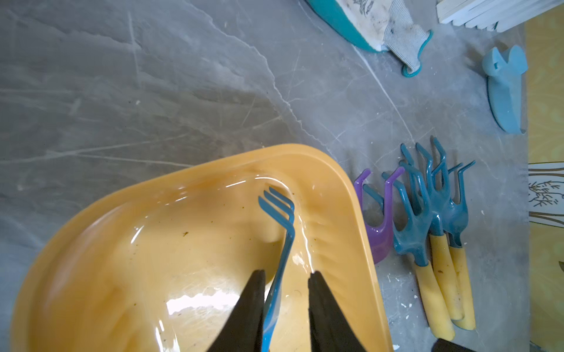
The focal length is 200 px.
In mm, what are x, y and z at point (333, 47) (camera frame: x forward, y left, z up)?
(211, -54, 124)

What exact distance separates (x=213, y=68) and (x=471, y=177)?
402mm

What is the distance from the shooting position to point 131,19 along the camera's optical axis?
140mm

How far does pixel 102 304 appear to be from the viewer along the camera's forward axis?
11.7 cm

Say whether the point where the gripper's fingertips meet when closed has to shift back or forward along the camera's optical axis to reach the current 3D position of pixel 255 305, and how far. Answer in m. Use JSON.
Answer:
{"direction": "back", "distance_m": 0.019}

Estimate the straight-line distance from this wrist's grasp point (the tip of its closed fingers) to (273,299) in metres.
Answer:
0.08

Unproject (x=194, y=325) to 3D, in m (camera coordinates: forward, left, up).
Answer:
(0.146, 0.067, -0.108)

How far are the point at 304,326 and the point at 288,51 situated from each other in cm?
24.5

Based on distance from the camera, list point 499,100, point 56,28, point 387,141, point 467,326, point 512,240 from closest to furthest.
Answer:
point 56,28, point 387,141, point 467,326, point 499,100, point 512,240

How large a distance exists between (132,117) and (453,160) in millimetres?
398

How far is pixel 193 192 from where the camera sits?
0.486 feet

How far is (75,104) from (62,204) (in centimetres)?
6.0

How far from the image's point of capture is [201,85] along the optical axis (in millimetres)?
157

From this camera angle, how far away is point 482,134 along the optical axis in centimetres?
33.4

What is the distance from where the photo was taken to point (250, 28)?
0.17 meters

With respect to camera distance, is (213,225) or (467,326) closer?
(213,225)

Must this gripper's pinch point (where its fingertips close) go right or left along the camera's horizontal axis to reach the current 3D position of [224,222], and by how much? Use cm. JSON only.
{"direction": "left", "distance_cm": 4.7}

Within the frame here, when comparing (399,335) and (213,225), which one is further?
(399,335)

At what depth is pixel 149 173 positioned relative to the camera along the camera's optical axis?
0.461 ft

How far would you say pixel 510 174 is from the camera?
37.2 centimetres

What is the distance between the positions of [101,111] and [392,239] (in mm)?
266

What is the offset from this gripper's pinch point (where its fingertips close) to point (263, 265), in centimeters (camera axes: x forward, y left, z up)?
(7.4, 1.7, -2.6)

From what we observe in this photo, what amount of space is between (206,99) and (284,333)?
0.20 m

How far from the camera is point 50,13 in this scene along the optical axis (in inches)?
4.83

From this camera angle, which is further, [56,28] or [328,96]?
[328,96]

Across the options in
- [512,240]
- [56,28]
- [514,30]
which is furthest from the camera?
[514,30]

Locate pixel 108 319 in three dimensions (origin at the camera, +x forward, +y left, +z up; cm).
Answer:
(12.0, 10.7, -8.5)
